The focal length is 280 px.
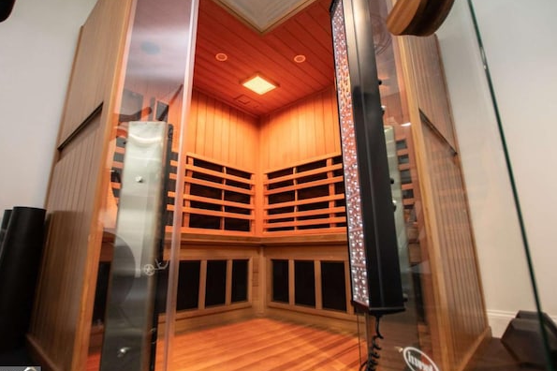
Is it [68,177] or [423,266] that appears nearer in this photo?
[423,266]

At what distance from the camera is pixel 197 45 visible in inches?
82.1

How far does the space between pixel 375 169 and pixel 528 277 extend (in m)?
0.36

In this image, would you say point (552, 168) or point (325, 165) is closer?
point (552, 168)

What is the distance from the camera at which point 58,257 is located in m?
1.32

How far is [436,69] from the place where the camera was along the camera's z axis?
68.1 inches

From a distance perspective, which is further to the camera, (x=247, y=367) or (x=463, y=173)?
(x=463, y=173)

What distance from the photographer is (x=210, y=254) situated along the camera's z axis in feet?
7.40

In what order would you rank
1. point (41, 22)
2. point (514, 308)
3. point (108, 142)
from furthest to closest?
point (41, 22) > point (108, 142) > point (514, 308)

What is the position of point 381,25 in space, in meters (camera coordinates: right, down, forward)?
(0.42, -0.65, 1.12)

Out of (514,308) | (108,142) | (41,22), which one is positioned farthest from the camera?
(41,22)

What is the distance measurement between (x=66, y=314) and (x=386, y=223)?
1.24 metres

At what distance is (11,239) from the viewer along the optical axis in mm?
1436

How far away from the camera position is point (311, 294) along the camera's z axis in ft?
7.30

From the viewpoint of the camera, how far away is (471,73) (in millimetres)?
944

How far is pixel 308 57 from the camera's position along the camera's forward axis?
7.27 ft

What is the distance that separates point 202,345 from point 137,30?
1.75 metres

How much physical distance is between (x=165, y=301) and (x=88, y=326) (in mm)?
256

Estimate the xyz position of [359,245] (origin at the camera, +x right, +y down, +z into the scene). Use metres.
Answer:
(0.22, 0.16, 0.74)

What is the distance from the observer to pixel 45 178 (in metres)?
1.78

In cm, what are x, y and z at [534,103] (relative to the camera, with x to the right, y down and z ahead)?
(147, -47, 157)

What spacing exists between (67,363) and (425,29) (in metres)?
1.49

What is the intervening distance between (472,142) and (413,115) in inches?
17.0
